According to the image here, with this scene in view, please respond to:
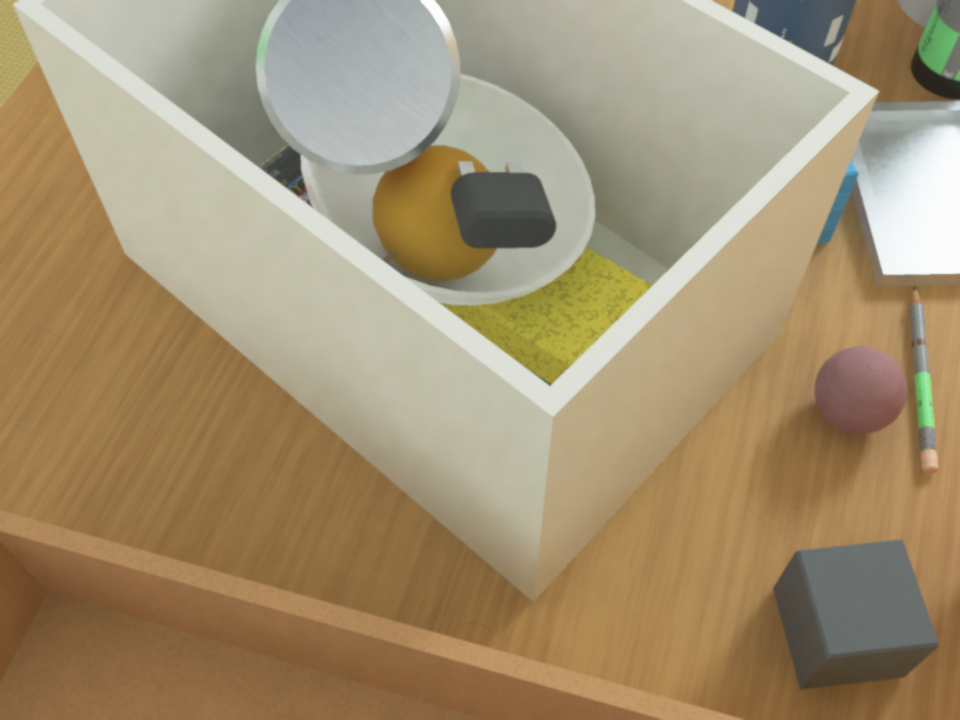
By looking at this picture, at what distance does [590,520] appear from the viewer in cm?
48.3

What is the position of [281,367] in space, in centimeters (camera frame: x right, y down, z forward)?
(-9.8, 0.4, 53.0)

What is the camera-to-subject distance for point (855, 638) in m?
0.434

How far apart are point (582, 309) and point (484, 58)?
15.5 cm

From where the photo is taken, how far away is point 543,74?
0.556 metres

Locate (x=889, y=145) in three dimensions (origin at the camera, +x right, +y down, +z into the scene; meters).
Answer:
(0.242, -0.127, 0.639)

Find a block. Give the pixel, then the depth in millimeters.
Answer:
(853, 614), 439 millimeters

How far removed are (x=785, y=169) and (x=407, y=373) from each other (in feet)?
0.532

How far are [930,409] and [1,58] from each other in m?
1.989

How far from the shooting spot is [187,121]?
420 millimetres

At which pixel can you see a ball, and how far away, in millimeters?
(860,390), 506 millimeters

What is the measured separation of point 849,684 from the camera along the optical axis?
18.52 inches

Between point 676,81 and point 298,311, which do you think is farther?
point 676,81

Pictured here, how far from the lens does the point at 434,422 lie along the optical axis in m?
0.429

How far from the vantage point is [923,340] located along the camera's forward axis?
559 mm

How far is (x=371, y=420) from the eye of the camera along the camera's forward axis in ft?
1.590

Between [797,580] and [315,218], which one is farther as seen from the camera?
[797,580]

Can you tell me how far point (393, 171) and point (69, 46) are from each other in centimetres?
14.4

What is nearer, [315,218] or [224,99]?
[315,218]
